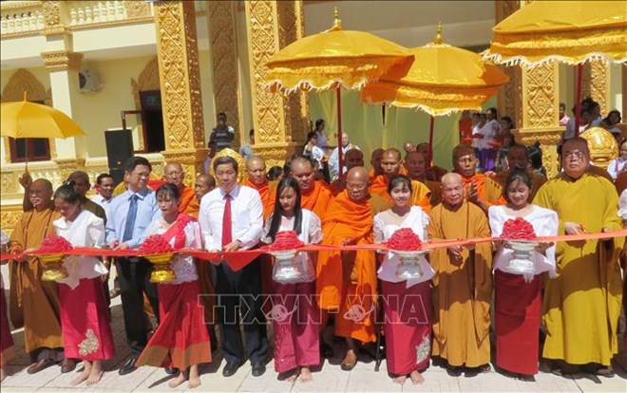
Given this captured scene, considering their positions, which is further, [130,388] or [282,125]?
[282,125]

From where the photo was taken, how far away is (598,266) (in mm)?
3760

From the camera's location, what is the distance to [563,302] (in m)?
3.80

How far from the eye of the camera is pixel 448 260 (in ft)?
12.6

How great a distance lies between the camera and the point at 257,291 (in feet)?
13.8

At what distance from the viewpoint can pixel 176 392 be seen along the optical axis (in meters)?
3.90

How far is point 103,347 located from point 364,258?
217 centimetres

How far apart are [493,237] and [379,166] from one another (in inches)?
65.9

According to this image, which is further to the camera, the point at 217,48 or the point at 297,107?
the point at 217,48

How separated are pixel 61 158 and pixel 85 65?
10.9 ft

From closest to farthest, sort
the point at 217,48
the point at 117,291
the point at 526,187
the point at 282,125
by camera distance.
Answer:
the point at 526,187
the point at 117,291
the point at 282,125
the point at 217,48

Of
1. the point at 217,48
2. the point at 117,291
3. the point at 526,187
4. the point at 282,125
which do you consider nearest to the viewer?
the point at 526,187

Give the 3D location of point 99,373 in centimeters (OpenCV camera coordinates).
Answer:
(-170, 140, 416)

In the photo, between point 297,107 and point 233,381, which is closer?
point 233,381

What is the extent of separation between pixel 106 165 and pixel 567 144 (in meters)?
10.0

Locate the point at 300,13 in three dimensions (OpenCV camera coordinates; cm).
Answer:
(-23, -333, 955)

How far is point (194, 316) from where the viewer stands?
3996 mm

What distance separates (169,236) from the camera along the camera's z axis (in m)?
3.85

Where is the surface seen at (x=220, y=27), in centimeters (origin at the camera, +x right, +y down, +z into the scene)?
(-209, -383, 1184)

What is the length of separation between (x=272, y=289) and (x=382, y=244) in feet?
3.72

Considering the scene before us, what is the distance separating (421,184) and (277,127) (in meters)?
4.51

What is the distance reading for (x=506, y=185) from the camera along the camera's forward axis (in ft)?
12.2

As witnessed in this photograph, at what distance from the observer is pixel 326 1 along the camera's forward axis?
38.5ft
